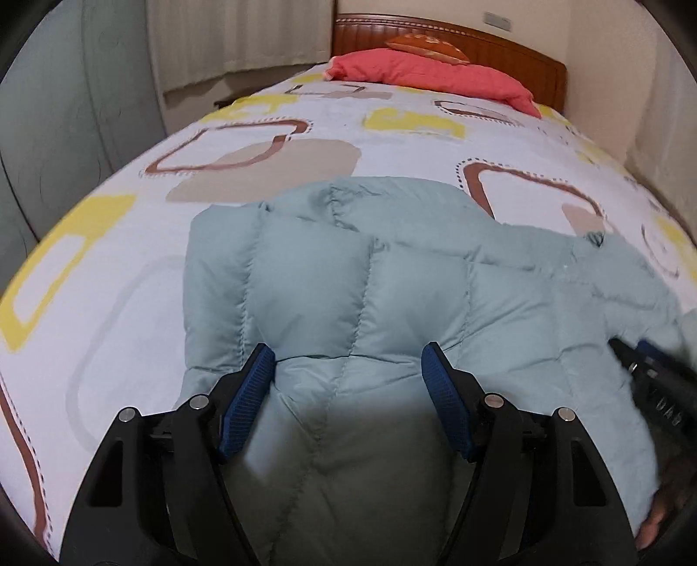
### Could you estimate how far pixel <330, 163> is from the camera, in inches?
Around 10.7 in.

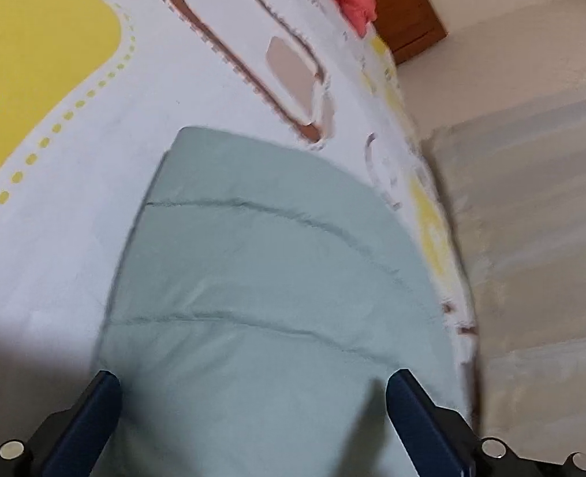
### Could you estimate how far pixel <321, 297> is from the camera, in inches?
Around 5.1 in.

